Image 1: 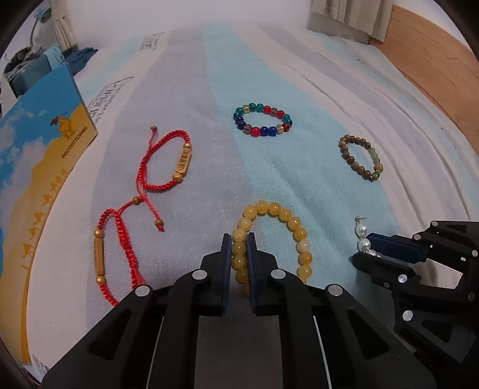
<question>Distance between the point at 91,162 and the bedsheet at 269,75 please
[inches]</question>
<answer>about 13.1 in</answer>
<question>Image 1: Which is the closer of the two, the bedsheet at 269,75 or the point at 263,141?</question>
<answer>the point at 263,141</answer>
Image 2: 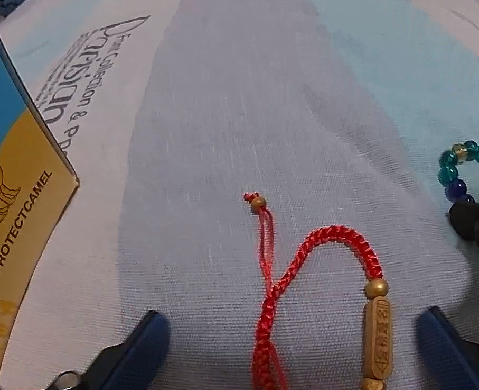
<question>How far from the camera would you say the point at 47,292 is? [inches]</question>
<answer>about 4.9 in</answer>
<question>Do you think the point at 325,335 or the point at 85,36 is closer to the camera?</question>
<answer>the point at 325,335</answer>
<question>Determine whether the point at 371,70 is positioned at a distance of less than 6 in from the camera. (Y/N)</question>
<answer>N</answer>
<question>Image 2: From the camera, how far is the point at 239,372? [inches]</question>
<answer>about 3.8 in</answer>
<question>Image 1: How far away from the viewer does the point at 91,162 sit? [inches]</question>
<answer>about 6.2 in</answer>
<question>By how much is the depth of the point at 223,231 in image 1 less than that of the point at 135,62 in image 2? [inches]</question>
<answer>4.7 in</answer>
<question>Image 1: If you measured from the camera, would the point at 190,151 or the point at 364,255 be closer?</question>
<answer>the point at 364,255</answer>
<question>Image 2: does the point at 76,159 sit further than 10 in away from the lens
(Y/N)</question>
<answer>N</answer>
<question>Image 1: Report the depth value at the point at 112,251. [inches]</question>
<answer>about 4.3 in</answer>
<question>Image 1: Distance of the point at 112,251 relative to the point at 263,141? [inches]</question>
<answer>about 6.7 in</answer>
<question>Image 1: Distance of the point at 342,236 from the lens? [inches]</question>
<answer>about 5.2 in</answer>
